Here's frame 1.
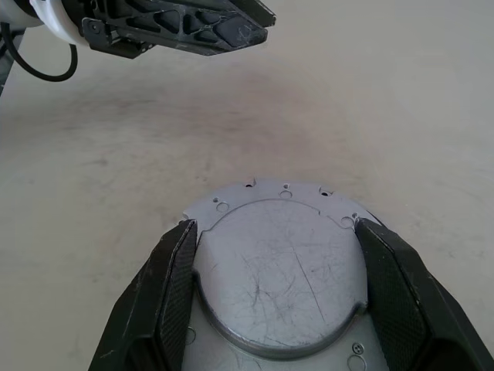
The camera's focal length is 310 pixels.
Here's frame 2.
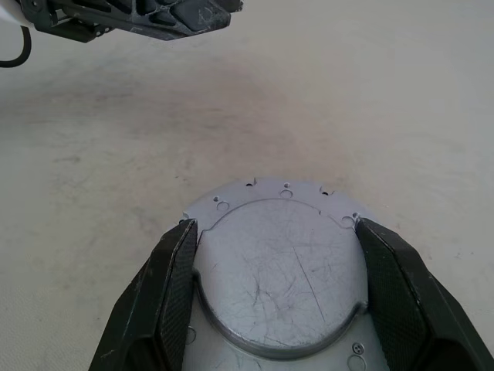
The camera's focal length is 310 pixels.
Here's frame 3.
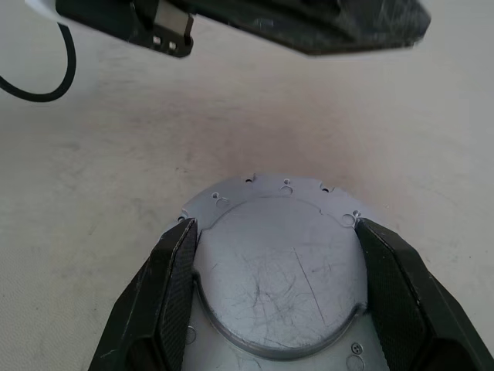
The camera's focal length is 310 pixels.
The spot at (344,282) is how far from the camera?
About 91 mm from the camera.
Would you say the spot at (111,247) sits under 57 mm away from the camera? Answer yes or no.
no
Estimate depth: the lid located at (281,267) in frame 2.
93 mm from the camera.
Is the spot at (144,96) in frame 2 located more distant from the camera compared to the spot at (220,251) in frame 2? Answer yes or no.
yes
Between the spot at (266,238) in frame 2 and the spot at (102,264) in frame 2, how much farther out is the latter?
It's 34 mm farther away.
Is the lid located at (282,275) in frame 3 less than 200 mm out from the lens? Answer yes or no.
yes
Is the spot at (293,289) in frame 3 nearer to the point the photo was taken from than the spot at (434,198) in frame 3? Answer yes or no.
yes
